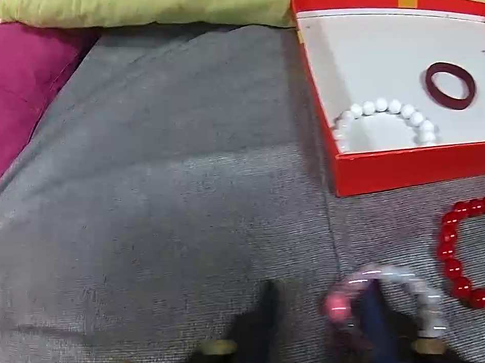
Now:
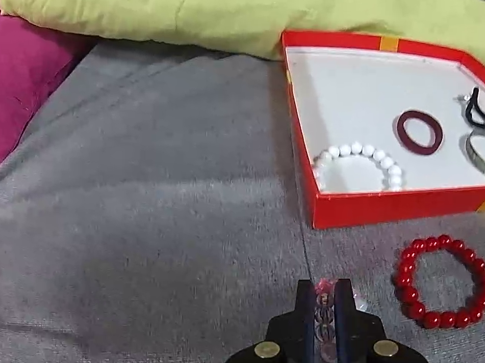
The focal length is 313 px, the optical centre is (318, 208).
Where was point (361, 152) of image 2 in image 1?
[387, 109]
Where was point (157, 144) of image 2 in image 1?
[165, 124]
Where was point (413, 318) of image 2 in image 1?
[457, 298]
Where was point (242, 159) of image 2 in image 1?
[256, 128]
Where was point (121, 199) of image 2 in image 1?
[128, 185]
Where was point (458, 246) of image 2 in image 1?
out of view
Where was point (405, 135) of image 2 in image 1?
[435, 89]
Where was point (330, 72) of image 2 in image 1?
[347, 32]
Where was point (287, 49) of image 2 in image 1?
[299, 13]
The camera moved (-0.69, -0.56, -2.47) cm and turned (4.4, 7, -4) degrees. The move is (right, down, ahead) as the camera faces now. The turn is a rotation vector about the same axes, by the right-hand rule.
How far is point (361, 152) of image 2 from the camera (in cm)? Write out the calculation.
In image 1: (387, 109)
Lens distortion: too large to triangulate
Depth by eye: about 23.0 cm
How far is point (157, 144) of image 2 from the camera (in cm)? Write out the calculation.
In image 1: (165, 124)
Lens distortion: too large to triangulate
Depth by eye: about 22.5 cm
